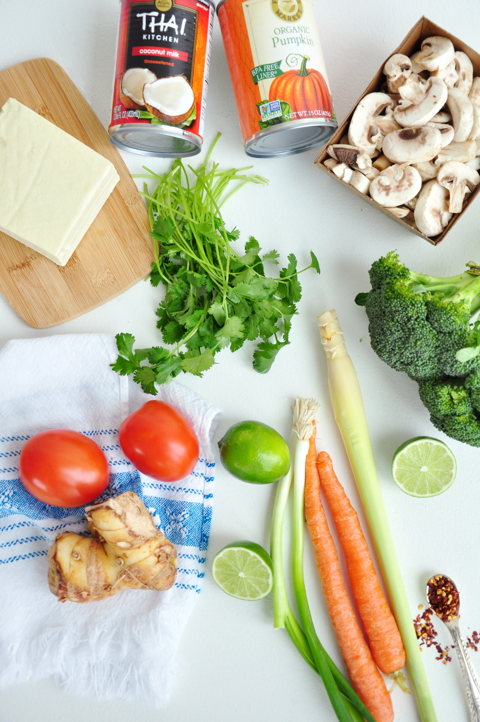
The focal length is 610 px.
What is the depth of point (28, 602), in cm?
48.8
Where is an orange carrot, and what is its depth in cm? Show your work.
Position in the image: (362, 574)
Edges: (321, 451), (394, 670)
Span in pixels = sqrt((394 - 321)^2 + (670 - 451)^2) = 231 px
True span ≈ 18.5 cm
Depth = focal length * true span / span in pixels = 610 * 18.5 / 231 = 48.9 cm
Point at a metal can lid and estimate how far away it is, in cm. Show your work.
Position in the image: (155, 140)
Edges: (109, 134), (201, 146)
Span in pixels = sqrt((201 - 109)^2 + (146 - 134)^2) = 93 px
True span ≈ 7.3 cm
Depth = focal length * true span / span in pixels = 610 * 7.3 / 93 = 47.9 cm
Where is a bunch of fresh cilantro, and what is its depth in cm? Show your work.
Position in the image: (207, 281)
Edges: (209, 368), (215, 138)
Span in pixels = sqrt((215 - 209)^2 + (368 - 138)^2) = 230 px
True span ≈ 18.3 cm
Depth = focal length * true span / span in pixels = 610 * 18.3 / 230 = 48.5 cm
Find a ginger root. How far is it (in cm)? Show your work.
Position in the image: (111, 554)
Edges: (49, 575), (163, 535)
Span in pixels = sqrt((163 - 49)^2 + (575 - 535)^2) = 121 px
True span ≈ 9.0 cm
Depth = focal length * true span / span in pixels = 610 * 9.0 / 121 = 45.4 cm
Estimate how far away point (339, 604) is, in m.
0.488
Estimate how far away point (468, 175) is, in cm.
45.4
